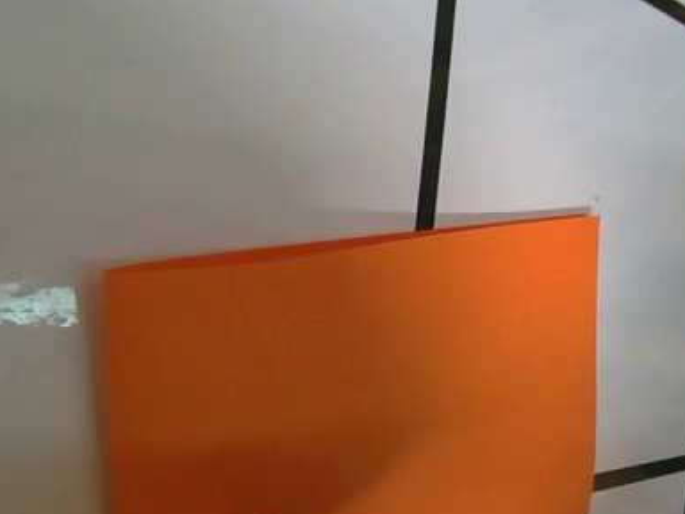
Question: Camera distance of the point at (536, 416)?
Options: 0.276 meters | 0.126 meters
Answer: 0.126 meters

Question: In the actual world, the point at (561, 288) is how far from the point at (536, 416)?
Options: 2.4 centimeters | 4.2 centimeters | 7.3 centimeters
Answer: 2.4 centimeters

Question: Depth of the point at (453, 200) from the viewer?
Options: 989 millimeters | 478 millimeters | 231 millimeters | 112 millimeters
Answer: 112 millimeters

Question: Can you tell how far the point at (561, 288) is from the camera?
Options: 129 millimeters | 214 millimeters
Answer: 129 millimeters

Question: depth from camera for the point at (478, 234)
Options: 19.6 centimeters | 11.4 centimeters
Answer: 11.4 centimeters

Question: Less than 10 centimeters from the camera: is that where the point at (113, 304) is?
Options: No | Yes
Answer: Yes

